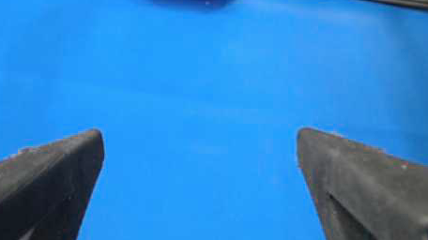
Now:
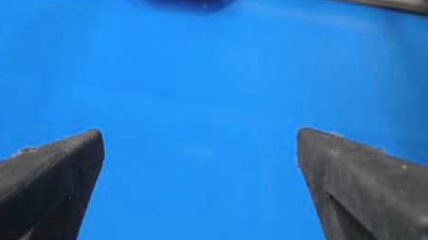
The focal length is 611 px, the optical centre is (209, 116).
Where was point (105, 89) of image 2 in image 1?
[107, 88]
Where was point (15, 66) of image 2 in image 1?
[17, 65]
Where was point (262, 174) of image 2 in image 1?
[266, 171]
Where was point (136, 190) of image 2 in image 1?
[139, 188]
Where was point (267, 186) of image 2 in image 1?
[271, 183]
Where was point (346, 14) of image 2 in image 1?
[349, 10]
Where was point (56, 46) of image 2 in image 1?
[58, 45]
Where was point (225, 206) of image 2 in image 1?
[229, 204]
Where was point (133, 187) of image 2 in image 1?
[136, 185]
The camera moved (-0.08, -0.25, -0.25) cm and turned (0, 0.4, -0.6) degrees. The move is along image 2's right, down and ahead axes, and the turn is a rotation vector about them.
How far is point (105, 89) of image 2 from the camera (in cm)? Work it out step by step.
Same point in image 1: (107, 88)
Lens distortion: small
Without the rotation = (107, 88) rotated by (0, -0.4, 0.6) degrees = (103, 87)
Disparity in x = 103 − 105 = -2 px, too small to triangulate
Depth by eye ≈ 58.9 cm
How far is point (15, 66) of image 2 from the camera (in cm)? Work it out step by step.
Same point in image 1: (17, 65)
Lens distortion: small
Without the rotation = (17, 65) rotated by (0, -0.4, 0.6) degrees = (13, 63)
Disparity in y = 63 − 66 = -3 px, too small to triangulate
Depth by eye ≈ 59.0 cm
